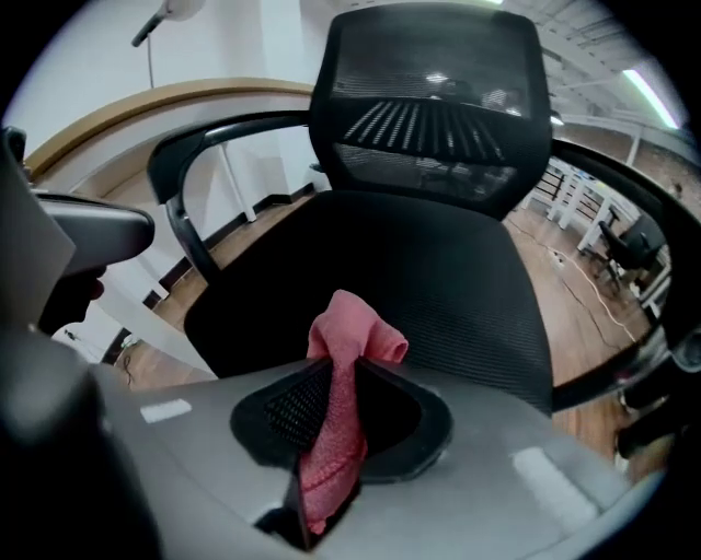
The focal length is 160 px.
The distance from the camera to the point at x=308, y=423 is 7 cm.
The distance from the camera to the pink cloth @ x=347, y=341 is 11 cm.
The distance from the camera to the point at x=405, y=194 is 36 cm.
